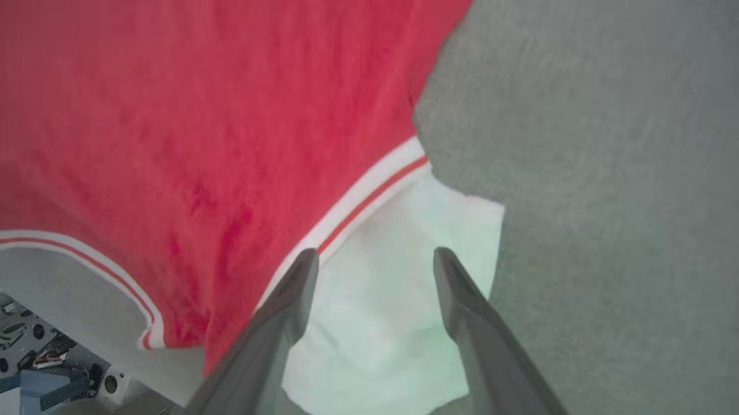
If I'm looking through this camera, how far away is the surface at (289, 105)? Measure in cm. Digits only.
15.7
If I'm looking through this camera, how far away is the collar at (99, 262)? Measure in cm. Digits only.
18.4
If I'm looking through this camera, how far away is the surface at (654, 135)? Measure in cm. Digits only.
14.1
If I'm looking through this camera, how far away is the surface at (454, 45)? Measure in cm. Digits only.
14.9
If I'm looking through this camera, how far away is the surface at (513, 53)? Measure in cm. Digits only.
14.7
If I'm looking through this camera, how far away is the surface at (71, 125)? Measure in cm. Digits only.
17.2
